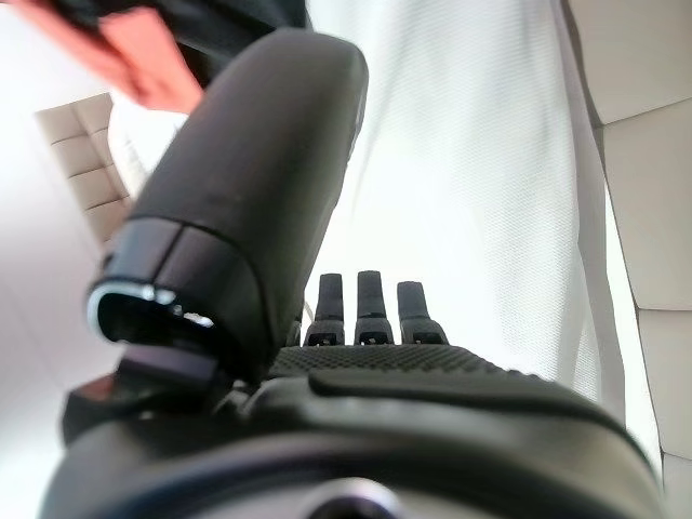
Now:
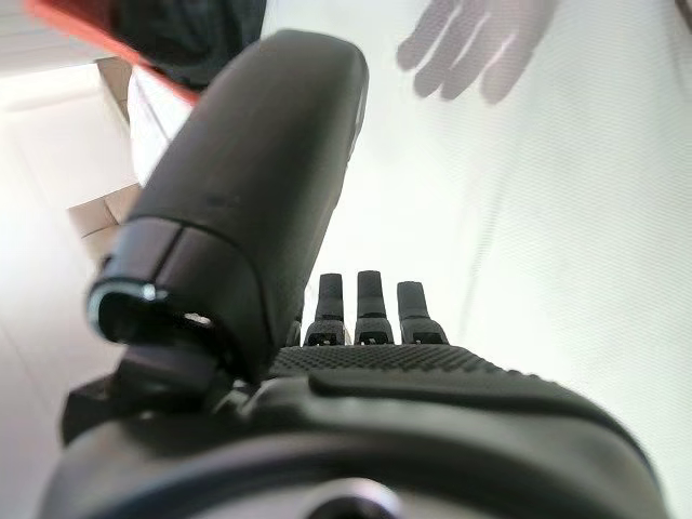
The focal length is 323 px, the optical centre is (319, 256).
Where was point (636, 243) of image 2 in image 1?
[464, 188]
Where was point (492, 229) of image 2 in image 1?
[374, 169]
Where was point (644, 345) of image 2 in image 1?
[462, 266]
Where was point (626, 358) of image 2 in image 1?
[450, 275]
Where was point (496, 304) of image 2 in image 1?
[374, 230]
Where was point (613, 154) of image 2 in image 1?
[457, 114]
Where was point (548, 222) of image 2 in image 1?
[410, 166]
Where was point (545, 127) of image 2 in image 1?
[415, 85]
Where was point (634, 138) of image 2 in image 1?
[471, 103]
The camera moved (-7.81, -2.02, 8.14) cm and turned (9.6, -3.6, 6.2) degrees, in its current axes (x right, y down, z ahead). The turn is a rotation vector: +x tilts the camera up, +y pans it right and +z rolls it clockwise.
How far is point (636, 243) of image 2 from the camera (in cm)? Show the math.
In image 1: (464, 188)
Lens distortion: small
Corrected for the turn = (464, 188) rotated by (-9.6, 3.6, -6.2) degrees = (480, 226)
Parallax in x = 480 - 636 = -156 px
Pixels from centre = 480 - 319 = 161 px
Depth = (focal length * move right - pixels from centre * move ahead) / parallax = (323 * (-7.81) - 161 * 8.14) / (-156) = (-2522.63 - 1310.54) / (-156) = -3833.17 / (-156) = 24.6 cm
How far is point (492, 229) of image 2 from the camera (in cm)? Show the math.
In image 1: (374, 169)
Lens distortion: small
Corrected for the turn = (374, 169) rotated by (-9.6, 3.6, -6.2) degrees = (386, 218)
Parallax in x = 386 - 492 = -106 px
Pixels from centre = 386 - 319 = 67 px
Depth = (focal length * move right - pixels from centre * move ahead) / parallax = (323 * (-7.81) - 67 * 8.14) / (-106) = (-2522.63 - 545.38) / (-106) = -3068.01 / (-106) = 28.9 cm
